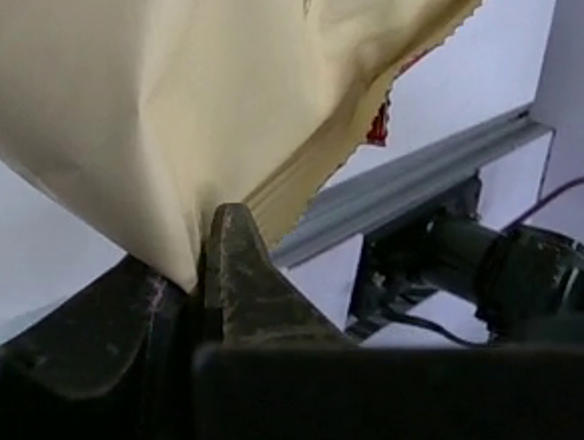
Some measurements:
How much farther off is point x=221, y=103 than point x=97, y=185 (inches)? 0.8 in
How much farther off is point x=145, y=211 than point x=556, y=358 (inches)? 3.0 in
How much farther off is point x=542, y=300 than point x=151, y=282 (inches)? 19.2 in
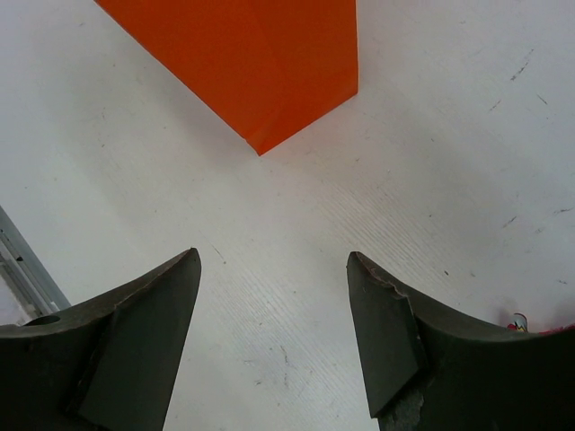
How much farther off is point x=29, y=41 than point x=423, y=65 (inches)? 3.0 in
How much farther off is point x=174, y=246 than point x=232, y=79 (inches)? 5.3 in
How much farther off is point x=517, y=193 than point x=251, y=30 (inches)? 4.6 in
